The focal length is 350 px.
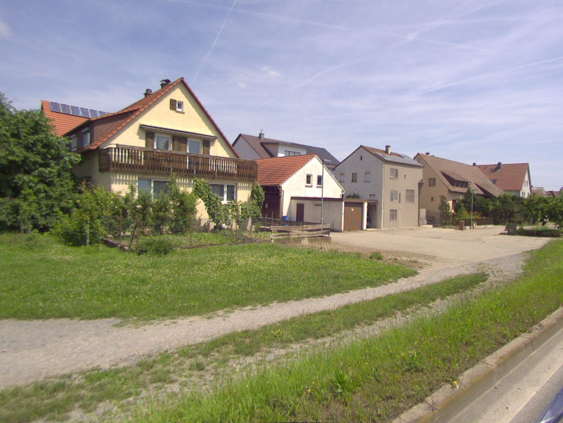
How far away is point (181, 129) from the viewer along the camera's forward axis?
22543mm

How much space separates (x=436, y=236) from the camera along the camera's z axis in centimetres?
2460

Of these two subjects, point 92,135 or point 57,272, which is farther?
point 92,135

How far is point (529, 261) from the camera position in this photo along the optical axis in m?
12.6

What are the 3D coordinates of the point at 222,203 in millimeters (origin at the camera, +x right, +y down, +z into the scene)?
(-3678, -454, 22199)

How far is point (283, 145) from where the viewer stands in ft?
149

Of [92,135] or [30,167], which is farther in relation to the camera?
[92,135]

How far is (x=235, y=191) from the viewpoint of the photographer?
76.0 feet

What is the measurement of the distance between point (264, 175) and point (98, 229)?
838 inches

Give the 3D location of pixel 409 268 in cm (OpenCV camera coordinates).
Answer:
(385, 165, 1032)

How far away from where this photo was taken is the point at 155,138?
24.8 m

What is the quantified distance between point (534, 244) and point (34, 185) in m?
27.0

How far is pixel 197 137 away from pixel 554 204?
27.4 metres

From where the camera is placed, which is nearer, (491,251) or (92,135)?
(491,251)

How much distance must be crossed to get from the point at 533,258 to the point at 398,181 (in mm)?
30635

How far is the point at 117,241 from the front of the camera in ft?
46.6

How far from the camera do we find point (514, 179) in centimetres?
7454

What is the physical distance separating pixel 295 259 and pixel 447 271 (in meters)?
4.68

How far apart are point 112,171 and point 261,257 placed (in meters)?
11.1

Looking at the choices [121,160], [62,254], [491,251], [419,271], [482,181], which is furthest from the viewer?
[482,181]

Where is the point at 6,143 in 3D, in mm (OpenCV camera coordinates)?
(-13380, -3190, 17661)

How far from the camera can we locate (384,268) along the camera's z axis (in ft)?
33.2

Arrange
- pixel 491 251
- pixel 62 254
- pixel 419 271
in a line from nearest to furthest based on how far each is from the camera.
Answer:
pixel 419 271, pixel 62 254, pixel 491 251
